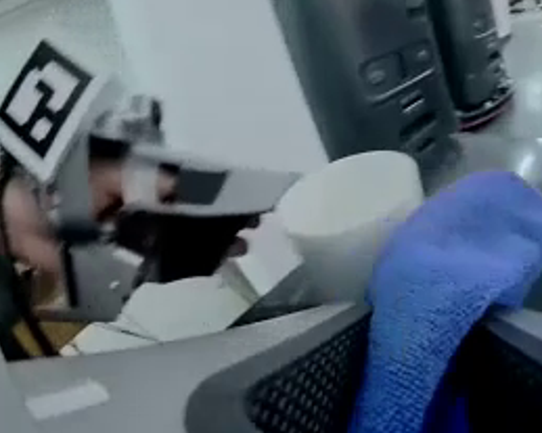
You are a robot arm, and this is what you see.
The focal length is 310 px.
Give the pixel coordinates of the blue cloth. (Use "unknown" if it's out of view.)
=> (446, 287)
